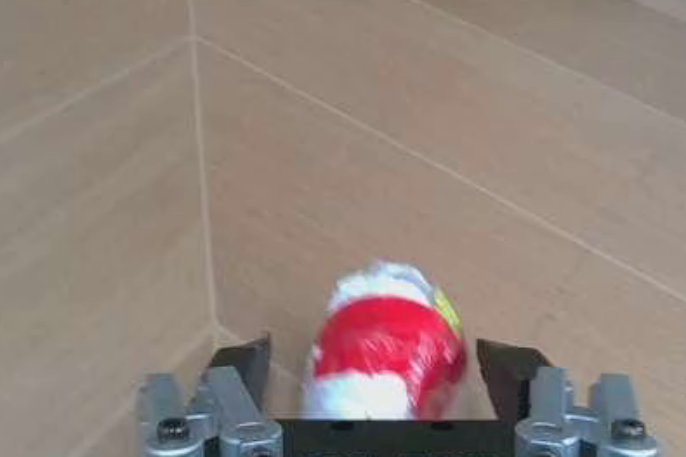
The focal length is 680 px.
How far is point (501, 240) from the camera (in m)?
0.30
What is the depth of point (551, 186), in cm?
33.4
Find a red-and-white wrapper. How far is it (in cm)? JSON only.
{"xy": [384, 343], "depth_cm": 19.5}
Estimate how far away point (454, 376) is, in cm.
20.6
